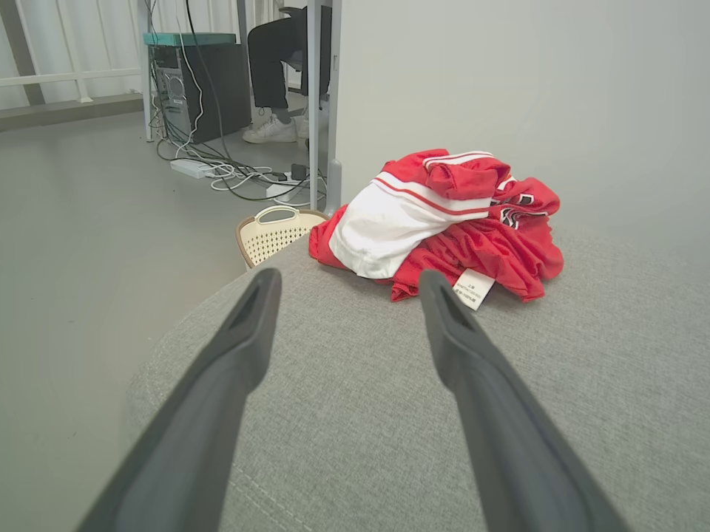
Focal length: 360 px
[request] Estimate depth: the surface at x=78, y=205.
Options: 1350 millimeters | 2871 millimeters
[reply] 1350 millimeters
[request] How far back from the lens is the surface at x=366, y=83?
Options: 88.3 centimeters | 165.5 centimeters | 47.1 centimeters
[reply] 88.3 centimeters
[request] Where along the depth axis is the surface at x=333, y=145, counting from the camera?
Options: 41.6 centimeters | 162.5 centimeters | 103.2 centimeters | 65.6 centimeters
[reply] 103.2 centimeters
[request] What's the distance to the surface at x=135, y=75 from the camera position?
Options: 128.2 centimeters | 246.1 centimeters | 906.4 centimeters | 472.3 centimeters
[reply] 246.1 centimeters
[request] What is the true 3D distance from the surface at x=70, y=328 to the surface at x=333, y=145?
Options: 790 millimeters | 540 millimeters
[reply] 790 millimeters
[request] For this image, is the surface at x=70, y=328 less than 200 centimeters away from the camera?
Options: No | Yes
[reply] Yes
